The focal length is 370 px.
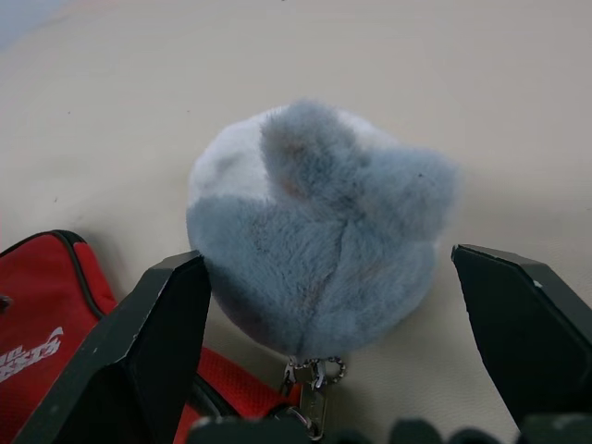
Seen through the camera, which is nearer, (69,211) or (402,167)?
(402,167)

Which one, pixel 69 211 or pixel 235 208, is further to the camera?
pixel 69 211

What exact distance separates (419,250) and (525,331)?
2.5cm

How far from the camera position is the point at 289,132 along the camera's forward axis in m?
0.069

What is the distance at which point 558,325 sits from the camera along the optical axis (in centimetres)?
6.3

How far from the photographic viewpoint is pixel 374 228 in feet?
0.248

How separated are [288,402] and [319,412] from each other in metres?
0.011

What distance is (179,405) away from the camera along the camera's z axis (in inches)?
2.94

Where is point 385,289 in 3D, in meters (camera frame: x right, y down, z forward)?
(0.020, 0.015, 0.080)

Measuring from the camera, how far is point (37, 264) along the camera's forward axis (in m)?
0.181

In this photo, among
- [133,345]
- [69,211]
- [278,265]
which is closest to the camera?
[133,345]

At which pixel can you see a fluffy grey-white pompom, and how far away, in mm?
[314,231], 78 mm

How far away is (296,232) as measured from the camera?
0.079m

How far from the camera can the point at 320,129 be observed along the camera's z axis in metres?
0.071

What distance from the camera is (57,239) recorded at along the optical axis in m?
0.186

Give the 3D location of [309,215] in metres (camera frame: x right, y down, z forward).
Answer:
(0.003, -0.001, 0.078)

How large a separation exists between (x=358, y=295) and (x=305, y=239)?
0.056ft

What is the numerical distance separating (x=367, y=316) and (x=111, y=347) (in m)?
0.052

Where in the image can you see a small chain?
[341,369]
